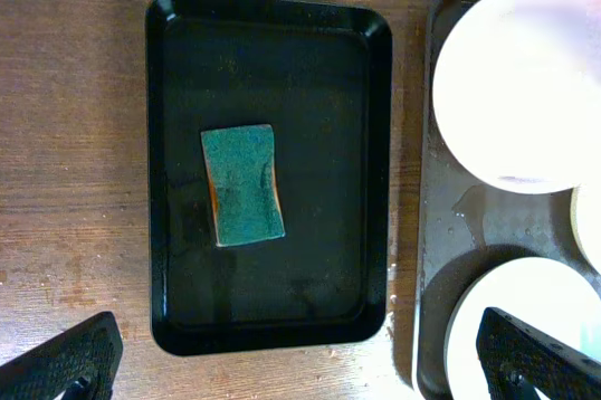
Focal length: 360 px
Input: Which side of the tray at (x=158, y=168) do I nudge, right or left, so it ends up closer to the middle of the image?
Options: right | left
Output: left
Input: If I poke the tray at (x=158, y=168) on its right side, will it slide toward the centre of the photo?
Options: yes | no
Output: no
